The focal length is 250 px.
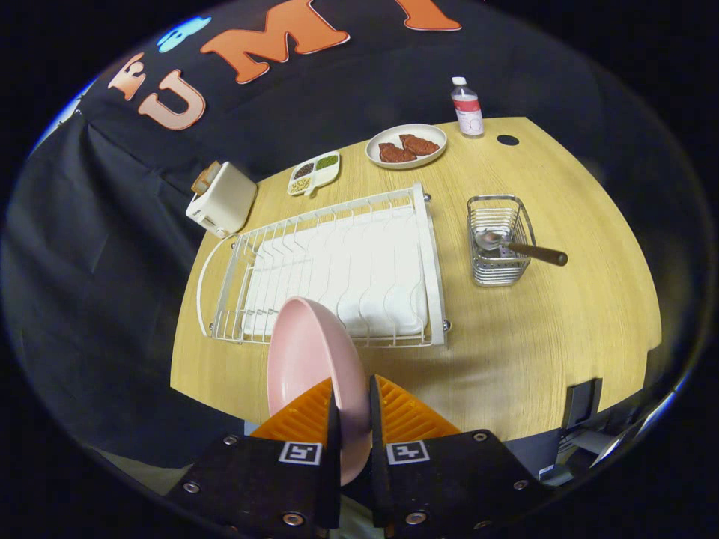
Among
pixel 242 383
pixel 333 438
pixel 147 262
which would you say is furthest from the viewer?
pixel 147 262

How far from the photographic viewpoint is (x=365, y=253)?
1.310 feet

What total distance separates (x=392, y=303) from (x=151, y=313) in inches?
38.06

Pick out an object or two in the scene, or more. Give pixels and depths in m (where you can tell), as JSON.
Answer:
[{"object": "wooden desk", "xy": [541, 337], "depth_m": 0.231}, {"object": "white wire dish rack", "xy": [323, 269]}, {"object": "metal basket", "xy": [499, 241], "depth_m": 0.294}, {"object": "smooth pink plate", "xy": [309, 359]}]

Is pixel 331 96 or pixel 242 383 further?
pixel 331 96

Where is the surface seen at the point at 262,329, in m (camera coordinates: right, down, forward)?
(-0.177, 0.125, 0.410)

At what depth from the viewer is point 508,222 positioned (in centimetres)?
28.0

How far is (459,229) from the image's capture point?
35.3 cm

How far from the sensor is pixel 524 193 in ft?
1.09

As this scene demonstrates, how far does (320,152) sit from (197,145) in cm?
46.6

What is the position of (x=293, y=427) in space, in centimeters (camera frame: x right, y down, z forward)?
(-2.8, 7.6, 8.0)

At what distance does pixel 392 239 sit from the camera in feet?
1.29

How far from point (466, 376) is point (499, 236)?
0.22 m

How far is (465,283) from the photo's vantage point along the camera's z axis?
1.016ft

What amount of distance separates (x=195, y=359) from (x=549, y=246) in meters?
0.77

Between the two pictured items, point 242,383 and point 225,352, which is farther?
point 225,352

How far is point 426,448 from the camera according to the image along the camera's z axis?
0.197 ft

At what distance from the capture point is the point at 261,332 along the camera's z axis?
16.08 inches
